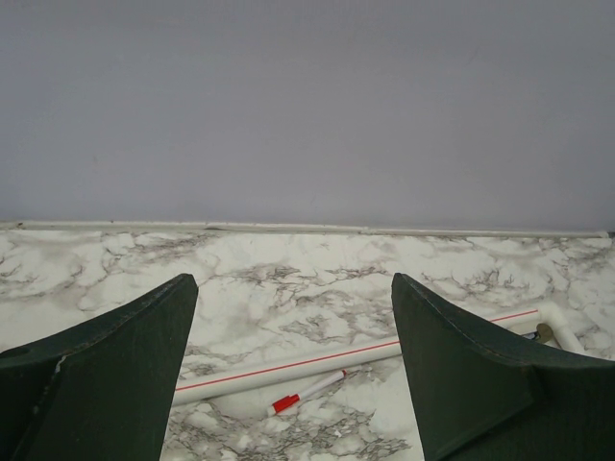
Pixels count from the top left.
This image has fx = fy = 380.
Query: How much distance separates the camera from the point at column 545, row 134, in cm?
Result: 53.3 cm
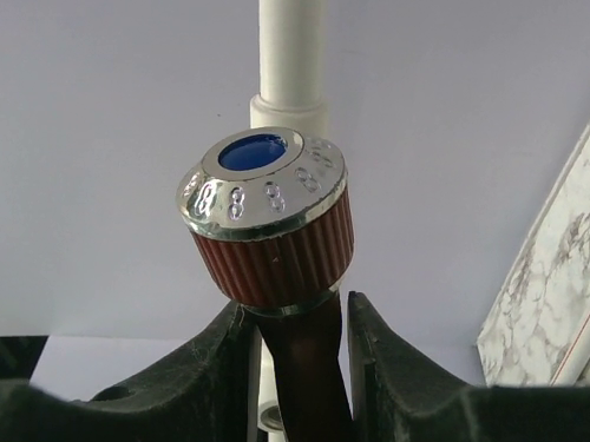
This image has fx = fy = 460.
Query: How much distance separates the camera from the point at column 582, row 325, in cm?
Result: 57.3 cm
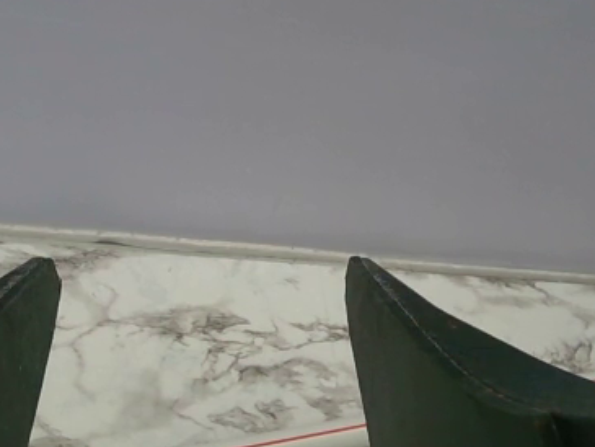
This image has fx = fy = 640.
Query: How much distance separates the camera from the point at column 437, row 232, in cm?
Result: 66.8 cm
